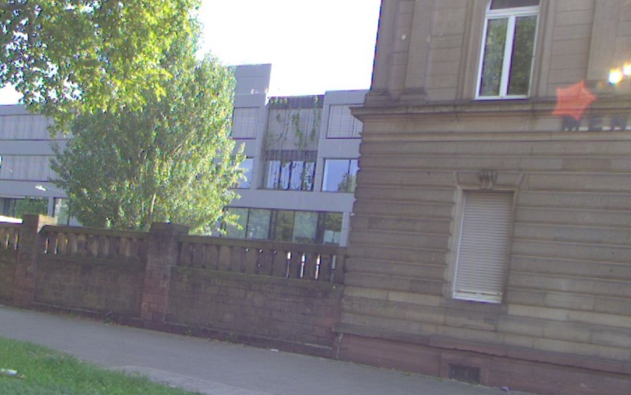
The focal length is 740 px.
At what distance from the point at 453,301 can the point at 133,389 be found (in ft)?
26.8

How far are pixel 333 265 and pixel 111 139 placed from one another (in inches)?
758

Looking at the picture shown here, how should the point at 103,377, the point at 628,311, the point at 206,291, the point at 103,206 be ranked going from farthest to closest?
the point at 103,206 → the point at 206,291 → the point at 628,311 → the point at 103,377

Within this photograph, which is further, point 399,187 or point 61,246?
point 61,246

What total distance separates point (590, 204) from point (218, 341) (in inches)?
322

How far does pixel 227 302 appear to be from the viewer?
56.2 feet

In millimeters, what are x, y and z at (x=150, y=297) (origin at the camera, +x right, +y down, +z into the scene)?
(-4129, 2356, 17987)

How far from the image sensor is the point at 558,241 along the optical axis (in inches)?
563

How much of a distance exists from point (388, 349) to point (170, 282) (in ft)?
19.1

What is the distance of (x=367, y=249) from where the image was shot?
52.0 feet

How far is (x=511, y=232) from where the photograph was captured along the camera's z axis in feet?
48.5

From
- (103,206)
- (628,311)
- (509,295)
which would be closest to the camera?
(628,311)

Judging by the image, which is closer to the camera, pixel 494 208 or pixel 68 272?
pixel 494 208

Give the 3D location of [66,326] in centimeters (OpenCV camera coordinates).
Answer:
(-563, 276, 1601)

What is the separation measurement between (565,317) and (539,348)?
709 millimetres

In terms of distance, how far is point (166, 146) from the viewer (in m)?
35.4

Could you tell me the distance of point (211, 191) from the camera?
117 feet

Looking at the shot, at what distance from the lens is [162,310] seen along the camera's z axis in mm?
17811

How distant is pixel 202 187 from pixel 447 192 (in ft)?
71.4

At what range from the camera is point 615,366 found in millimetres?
13392

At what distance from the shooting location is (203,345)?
15.5 metres

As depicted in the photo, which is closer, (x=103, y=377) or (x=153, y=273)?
(x=103, y=377)

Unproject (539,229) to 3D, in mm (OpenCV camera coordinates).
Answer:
(4131, 617, 14444)
